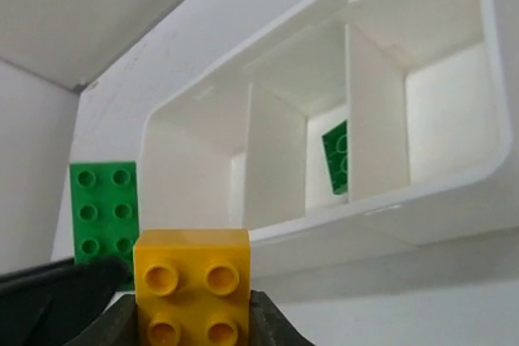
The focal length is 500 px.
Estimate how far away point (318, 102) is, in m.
0.379
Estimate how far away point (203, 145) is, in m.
0.452
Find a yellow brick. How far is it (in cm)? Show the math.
Location: (193, 273)
Endpoints: (136, 290), (250, 290)
Apparent size = 250 − 136 = 114 px
Physical size ≈ 3.1 cm
Distance from the camera = focal length × physical size / apparent size = 500 × 3.1 / 114 = 13.6 cm
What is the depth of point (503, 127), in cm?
18.4
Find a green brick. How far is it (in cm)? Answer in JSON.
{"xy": [336, 146], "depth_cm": 33.6}
